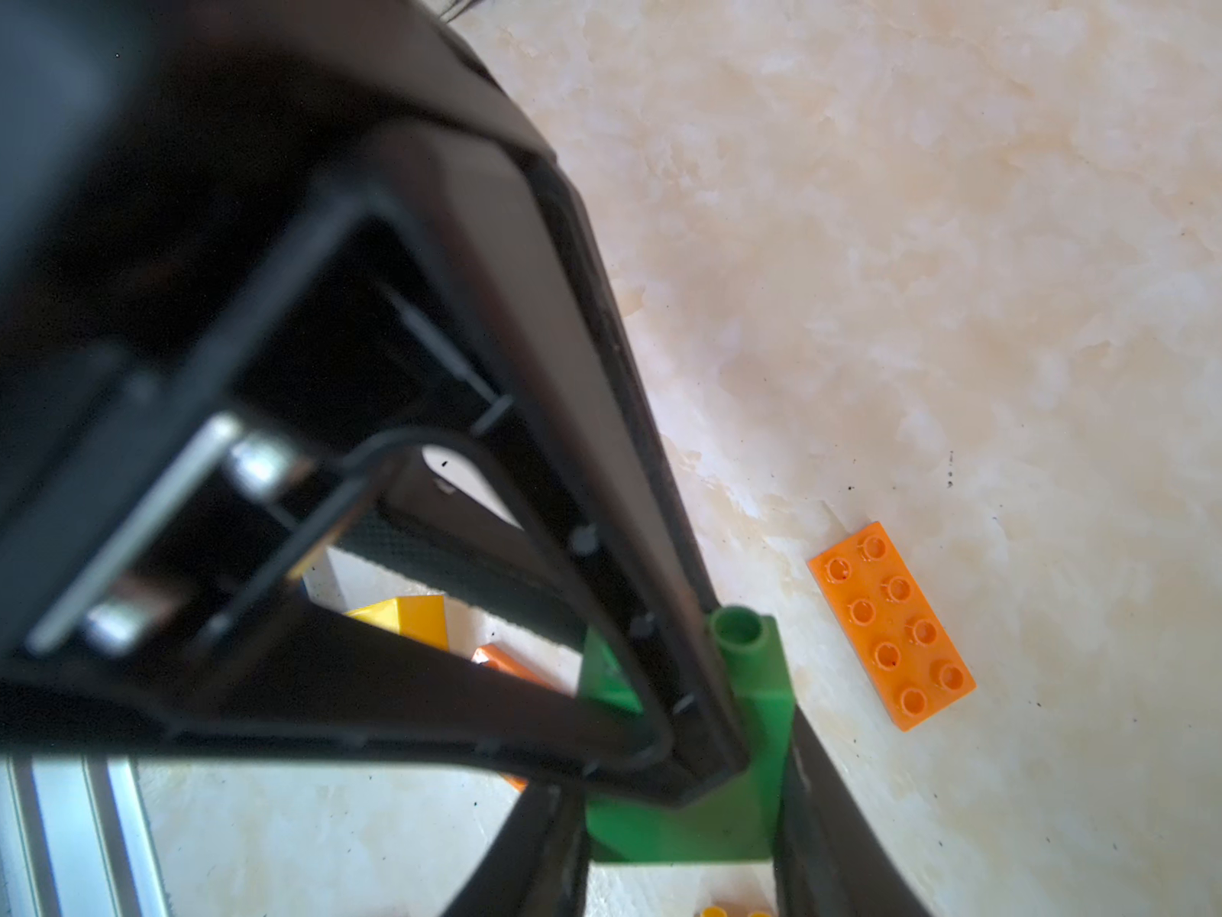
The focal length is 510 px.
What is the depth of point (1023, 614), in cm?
20.0
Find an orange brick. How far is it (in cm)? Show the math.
Position in the image: (910, 657)
Edge pixels: (853, 648), (928, 604)
Apparent size = √((928 − 853)² + (648 − 604)²) = 87 px
Physical size ≈ 3.2 cm
Depth = focal length × physical size ÷ apparent size = 510 × 3.2 ÷ 87 = 18.8 cm
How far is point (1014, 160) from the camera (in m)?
0.25
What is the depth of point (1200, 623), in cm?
19.5
